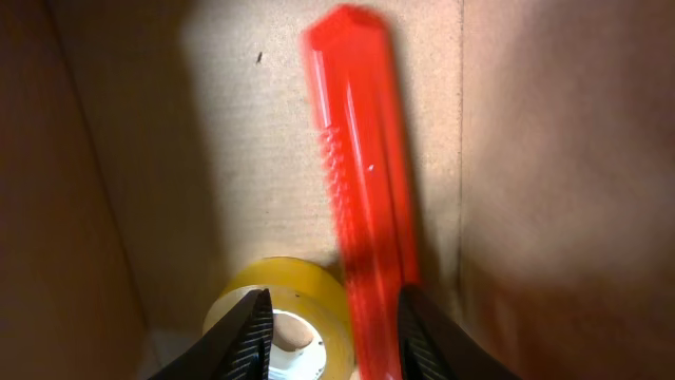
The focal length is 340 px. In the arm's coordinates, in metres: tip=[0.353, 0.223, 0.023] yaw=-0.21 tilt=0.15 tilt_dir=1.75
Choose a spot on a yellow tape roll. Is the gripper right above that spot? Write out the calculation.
Yellow tape roll: at (308, 295)
Spot straight below the gripper: (339, 257)
Offset right in the picture ≈ -0.010 m
Offset up in the picture ≈ -0.007 m
Picture right, in the arm's axes = (cos(yaw), sin(yaw)) = (cos(-0.21), sin(-0.21)) = (0.978, -0.208)
Picture up, in the arm's axes = (-sin(yaw), cos(yaw)) = (0.208, 0.978)
Move = offset right × picture right + offset up × picture up = -0.010 × (0.978, -0.208) + (-0.007) × (0.208, 0.978) = (-0.011, -0.005) m
Goal = tip + move = (0.353, 0.223) + (-0.011, -0.005) = (0.342, 0.218) m
Distance to move = √((-0.011)² + (-0.005)²) = 0.012 m
Lined up (within 0.02 m)? 0.012 < 0.02, so yes
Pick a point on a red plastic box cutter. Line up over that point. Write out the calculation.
Red plastic box cutter: at (348, 43)
Spot straight below the gripper: (339, 257)
Offset right in the picture ≈ 0.002 m
Offset up in the picture ≈ 0.072 m
Picture right, in the arm's axes = (cos(yaw), sin(yaw)) = (cos(-0.21), sin(-0.21)) = (0.978, -0.208)
Picture up, in the arm's axes = (-sin(yaw), cos(yaw)) = (0.208, 0.978)
Move = offset right × picture right + offset up × picture up = 0.002 × (0.978, -0.208) + 0.072 × (0.208, 0.978) = (0.017, 0.070) m
Goal = tip + move = (0.353, 0.223) + (0.017, 0.070) = (0.370, 0.293) m
Distance to move = √(0.017² + 0.070²) = 0.072 m
Lined up already (within 0.02 m)? 0.072 ≥ 0.02, so no
